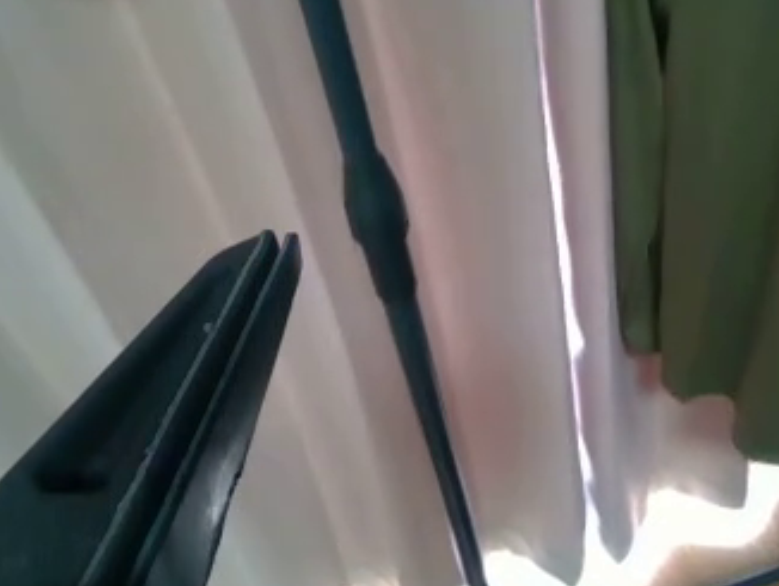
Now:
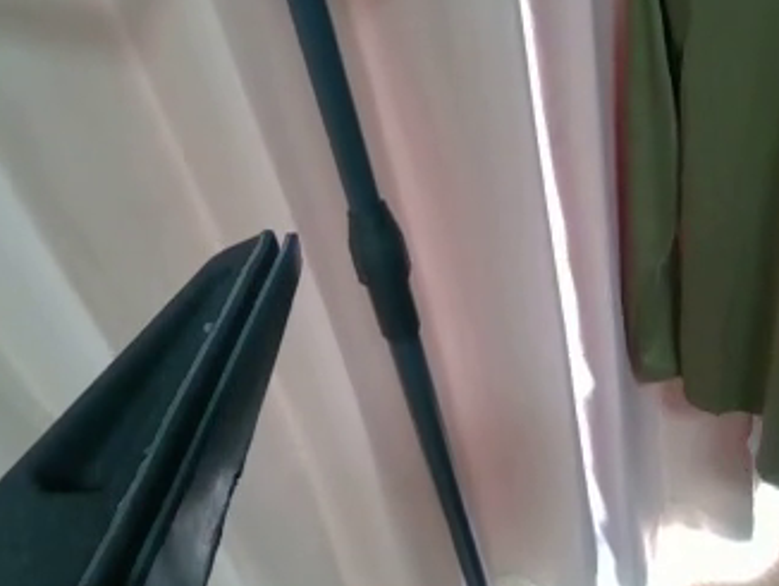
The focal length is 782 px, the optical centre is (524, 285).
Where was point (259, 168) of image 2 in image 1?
[250, 115]
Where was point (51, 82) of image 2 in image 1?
[28, 18]
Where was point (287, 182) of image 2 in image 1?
[280, 131]
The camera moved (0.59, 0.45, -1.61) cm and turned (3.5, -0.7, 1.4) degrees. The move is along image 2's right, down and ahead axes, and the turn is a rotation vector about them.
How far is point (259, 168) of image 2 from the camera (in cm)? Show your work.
Match in image 1: (250, 115)
Lens distortion: small
Corrected for the turn = (250, 115) rotated by (-3.5, 0.7, -1.4) degrees = (260, 172)
Disparity in y = 172 − 168 = 4 px, too small to triangulate
Depth ≈ 54.0 cm
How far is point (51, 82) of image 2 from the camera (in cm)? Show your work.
Match in image 1: (28, 18)
Lens distortion: small
Corrected for the turn = (28, 18) rotated by (-3.5, 0.7, -1.4) degrees = (44, 84)
Disparity in x = 44 − 51 = -7 px, too small to triangulate
Depth ≈ 47.2 cm
